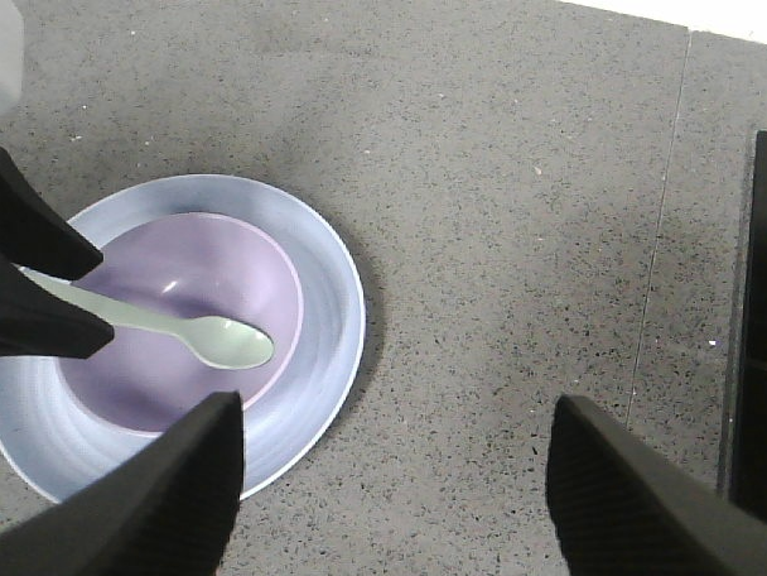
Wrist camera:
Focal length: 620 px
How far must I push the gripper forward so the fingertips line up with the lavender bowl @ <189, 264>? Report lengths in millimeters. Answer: 276
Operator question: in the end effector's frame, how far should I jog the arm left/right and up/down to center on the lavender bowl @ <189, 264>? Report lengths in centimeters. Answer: left: 13.1; down: 6.2
